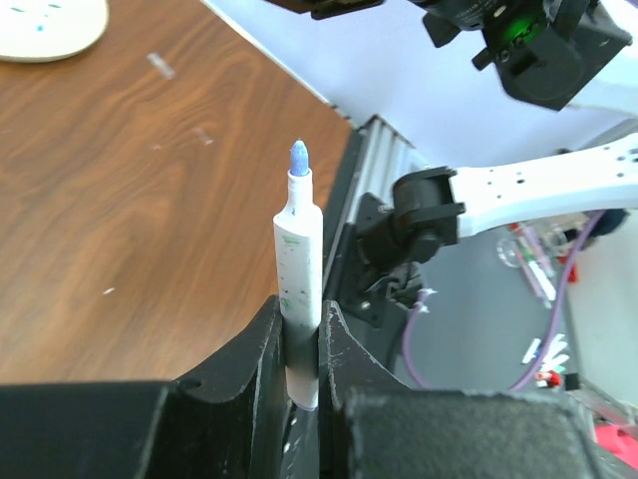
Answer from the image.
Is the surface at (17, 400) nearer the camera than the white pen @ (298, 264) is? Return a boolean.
true
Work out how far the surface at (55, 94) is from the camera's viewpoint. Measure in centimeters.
Its depth is about 36.3 centimeters.
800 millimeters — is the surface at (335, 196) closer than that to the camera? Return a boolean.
true
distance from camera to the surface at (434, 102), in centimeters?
Estimated at 65.4 centimeters.
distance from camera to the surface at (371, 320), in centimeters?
Close to 46.9 centimeters.
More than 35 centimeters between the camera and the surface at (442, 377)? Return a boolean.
true
